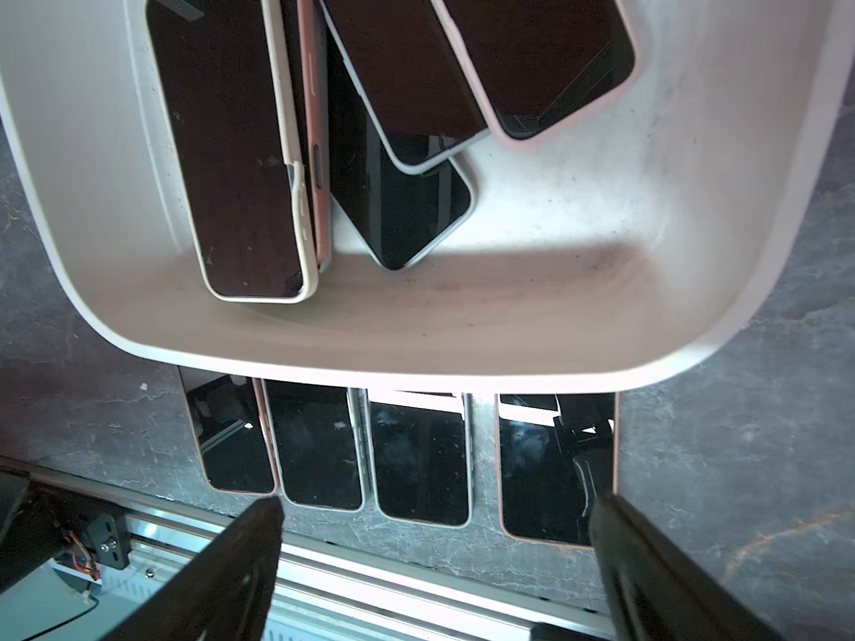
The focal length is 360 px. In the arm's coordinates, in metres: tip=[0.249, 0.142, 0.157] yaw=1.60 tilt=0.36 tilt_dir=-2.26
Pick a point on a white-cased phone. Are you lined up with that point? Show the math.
White-cased phone: at (237, 144)
Going straight down, the gripper lands at: (496, 349)
Gap right in the picture ≈ -0.135 m
Gap up in the picture ≈ 0.110 m
Picture right, in the arm's axes = (cos(yaw), sin(yaw)) = (cos(1.60), sin(1.60)) = (-0.029, 1.000)
Picture up, in the arm's axes = (-sin(yaw), cos(yaw)) = (-1.000, -0.029)
Move = gap right × picture right + gap up × picture up = -0.135 × (-0.029, 1.000) + 0.110 × (-1.000, -0.029) = (-0.106, -0.138) m
New position = tip + move = (0.249, 0.142) + (-0.106, -0.138) = (0.143, 0.004) m
Length of the move = √((-0.106)² + (-0.138)²) = 0.174 m
Lined up (within 0.02 m)? 0.174 ≥ 0.02, so no
